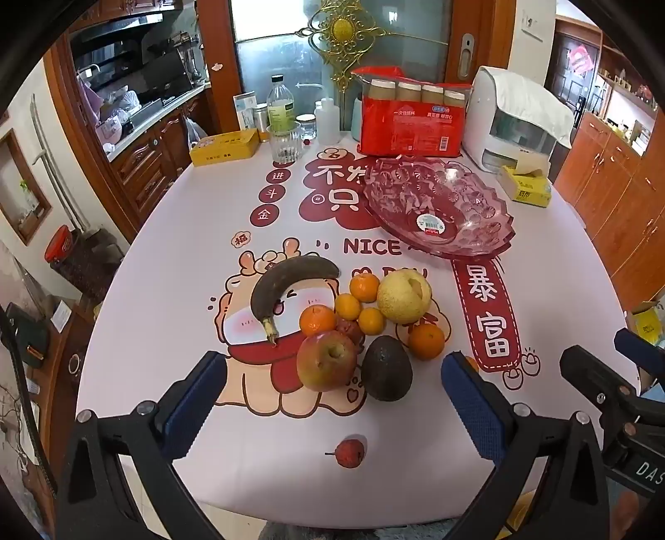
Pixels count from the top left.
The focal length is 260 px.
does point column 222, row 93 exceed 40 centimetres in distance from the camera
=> yes
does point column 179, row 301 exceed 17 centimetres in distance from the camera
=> yes
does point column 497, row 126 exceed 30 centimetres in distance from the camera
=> yes
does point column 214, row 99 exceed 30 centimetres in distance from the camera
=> yes
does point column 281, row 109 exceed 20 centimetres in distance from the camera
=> yes
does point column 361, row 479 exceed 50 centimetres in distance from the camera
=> no
